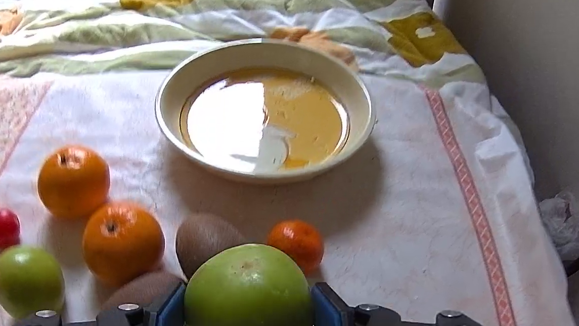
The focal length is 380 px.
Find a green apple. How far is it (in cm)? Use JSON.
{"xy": [248, 314], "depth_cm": 11.4}
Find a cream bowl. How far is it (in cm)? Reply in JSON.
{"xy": [359, 91], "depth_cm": 34.0}
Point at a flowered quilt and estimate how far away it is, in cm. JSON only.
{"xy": [139, 0], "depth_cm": 88.1}
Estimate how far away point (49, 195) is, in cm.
26.4
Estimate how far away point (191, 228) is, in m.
0.241
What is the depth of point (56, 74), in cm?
75.2
